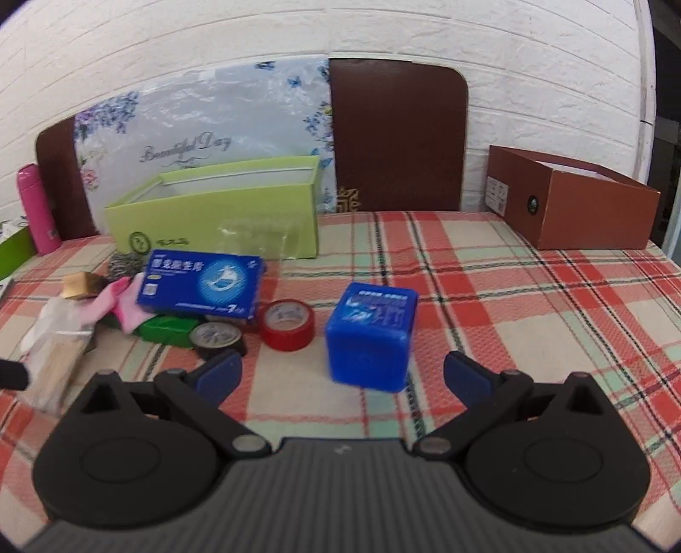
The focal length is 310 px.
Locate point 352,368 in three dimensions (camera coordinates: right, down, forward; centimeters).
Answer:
(0.8, 6.2, 20.5)

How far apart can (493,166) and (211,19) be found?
521 mm

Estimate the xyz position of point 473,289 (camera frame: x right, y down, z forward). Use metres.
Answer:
(0.137, 0.015, 0.307)

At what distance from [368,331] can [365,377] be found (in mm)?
40

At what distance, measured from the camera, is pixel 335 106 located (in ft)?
1.375

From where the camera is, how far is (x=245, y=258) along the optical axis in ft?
0.848

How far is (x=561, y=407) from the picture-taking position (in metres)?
0.060

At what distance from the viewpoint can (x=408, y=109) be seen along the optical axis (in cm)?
42.2

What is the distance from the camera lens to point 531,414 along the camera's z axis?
0.240 feet

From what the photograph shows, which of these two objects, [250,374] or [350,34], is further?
[350,34]

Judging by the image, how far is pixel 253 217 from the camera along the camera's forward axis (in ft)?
1.081

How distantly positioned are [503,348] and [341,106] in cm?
38.4

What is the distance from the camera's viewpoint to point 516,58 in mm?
383

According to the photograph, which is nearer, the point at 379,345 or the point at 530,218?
the point at 379,345

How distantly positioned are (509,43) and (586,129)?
0.235 meters

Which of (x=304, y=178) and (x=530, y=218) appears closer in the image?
(x=530, y=218)

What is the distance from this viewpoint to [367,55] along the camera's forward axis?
1.306ft
